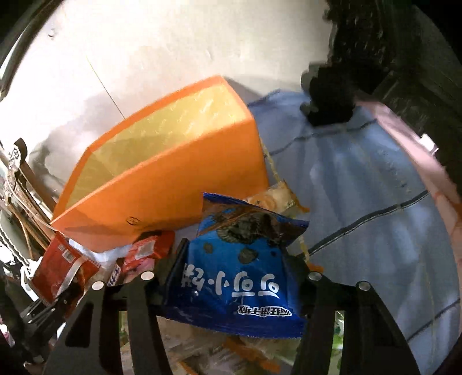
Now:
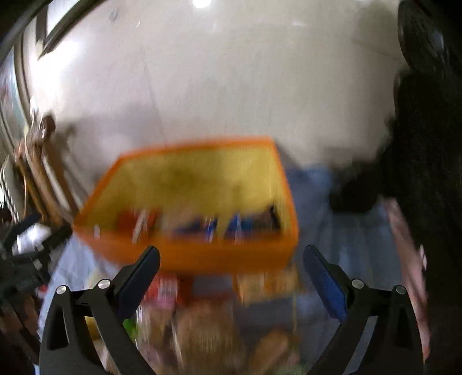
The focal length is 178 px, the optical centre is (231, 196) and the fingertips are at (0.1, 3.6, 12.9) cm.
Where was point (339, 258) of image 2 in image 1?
[333, 165]
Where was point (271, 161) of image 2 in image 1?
[228, 95]
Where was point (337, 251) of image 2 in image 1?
[327, 159]
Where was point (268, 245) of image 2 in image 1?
[231, 144]
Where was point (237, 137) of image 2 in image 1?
[188, 84]
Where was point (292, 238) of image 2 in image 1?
[249, 124]
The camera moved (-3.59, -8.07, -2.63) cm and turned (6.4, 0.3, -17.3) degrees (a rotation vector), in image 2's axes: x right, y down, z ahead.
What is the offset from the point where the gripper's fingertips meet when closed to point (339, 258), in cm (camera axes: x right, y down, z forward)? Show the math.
Same point in image 1: (333, 165)
Lens distortion: too large to triangulate
Depth ≈ 24.8 cm
Right of the camera ≈ 18.2 cm
Down from the camera ≈ 10.5 cm
From the fingertips = (right, down, depth) - fingertips = (18.2, 10.5, 24.8) - (0.1, 3.6, 12.9) = (18.1, 6.9, 11.9) cm
Would closing now pinch that exact spot? no
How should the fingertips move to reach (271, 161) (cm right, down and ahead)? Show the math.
Same point in image 1: (228, 95)
Lens distortion: too large to triangulate
Depth ≈ 32.1 cm
Right of the camera ≈ 7.4 cm
Down from the camera ≈ -6.6 cm
From the fingertips = (right, down, depth) - fingertips = (7.4, -6.6, 32.1) - (0.1, 3.6, 12.9) = (7.3, -10.2, 19.2) cm
Would closing now pinch that exact spot? no
